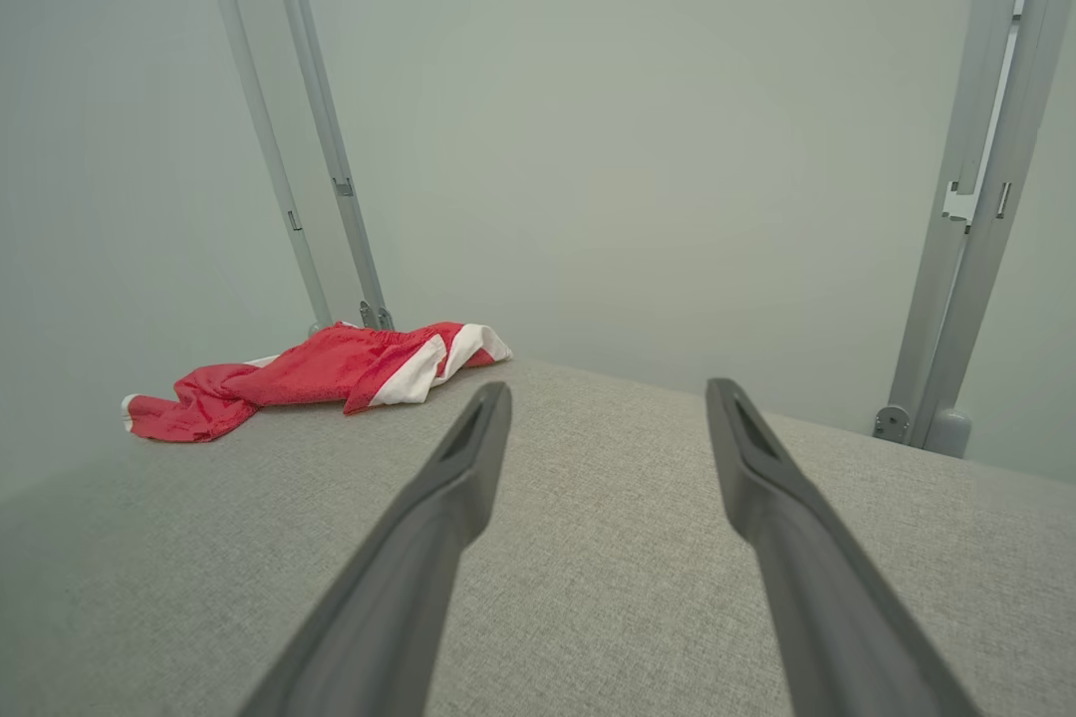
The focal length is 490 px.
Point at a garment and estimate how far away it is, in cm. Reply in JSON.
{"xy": [322, 372], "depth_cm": 41.8}
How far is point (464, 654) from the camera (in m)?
0.21
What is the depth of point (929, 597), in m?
0.22
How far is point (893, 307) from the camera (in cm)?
55.7
